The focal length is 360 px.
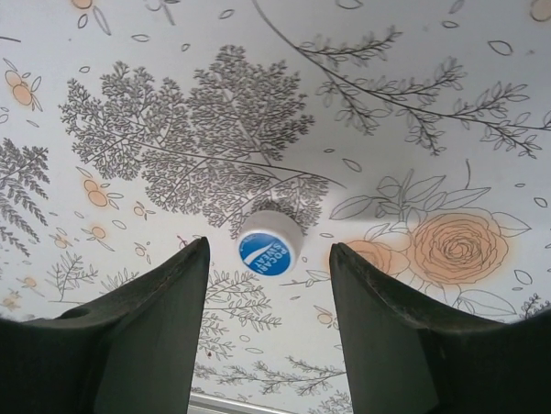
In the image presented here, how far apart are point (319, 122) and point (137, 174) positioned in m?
0.094

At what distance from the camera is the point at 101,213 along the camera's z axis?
0.649ft

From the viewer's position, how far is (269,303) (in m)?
0.201

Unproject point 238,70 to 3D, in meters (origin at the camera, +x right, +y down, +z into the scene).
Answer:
(-0.014, -0.053, 0.140)

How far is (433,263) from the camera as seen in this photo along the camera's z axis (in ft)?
0.535

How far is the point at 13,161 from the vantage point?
19.4 centimetres

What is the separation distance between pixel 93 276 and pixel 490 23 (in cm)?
24.0

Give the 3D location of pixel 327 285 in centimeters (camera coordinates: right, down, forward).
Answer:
(2.7, 4.0, 18.5)

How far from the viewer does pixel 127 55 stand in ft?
0.485

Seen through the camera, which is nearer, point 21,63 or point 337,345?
point 21,63

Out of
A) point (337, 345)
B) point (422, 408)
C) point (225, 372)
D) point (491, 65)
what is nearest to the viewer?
point (422, 408)

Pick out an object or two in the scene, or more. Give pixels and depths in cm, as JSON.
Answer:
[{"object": "blue label", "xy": [267, 250], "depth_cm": 16.3}, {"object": "table", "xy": [436, 94], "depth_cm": 12.7}]

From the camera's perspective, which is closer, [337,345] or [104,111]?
[104,111]

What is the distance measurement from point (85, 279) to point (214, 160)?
0.135m

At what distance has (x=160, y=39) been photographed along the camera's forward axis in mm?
141

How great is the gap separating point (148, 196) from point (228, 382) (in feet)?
0.482

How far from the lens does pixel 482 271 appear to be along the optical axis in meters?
0.159

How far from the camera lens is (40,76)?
0.534ft
